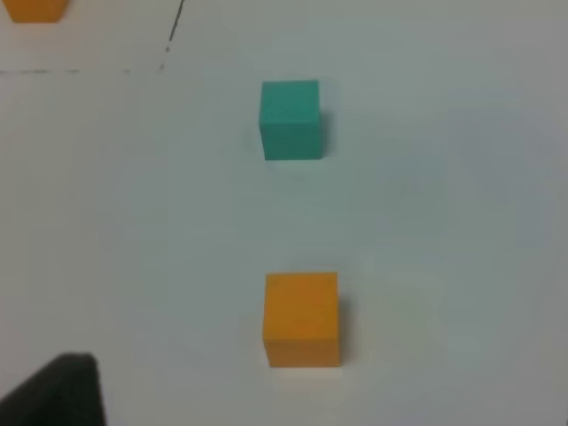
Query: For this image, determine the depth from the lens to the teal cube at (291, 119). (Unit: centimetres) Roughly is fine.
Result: Approx. 44 centimetres
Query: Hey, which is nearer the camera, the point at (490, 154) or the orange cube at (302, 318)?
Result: The orange cube at (302, 318)
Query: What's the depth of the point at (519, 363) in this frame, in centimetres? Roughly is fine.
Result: Approx. 36 centimetres
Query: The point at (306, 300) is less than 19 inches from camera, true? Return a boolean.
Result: True
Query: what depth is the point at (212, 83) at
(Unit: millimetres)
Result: Approx. 532 millimetres
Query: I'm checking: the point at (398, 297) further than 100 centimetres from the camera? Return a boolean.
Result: False
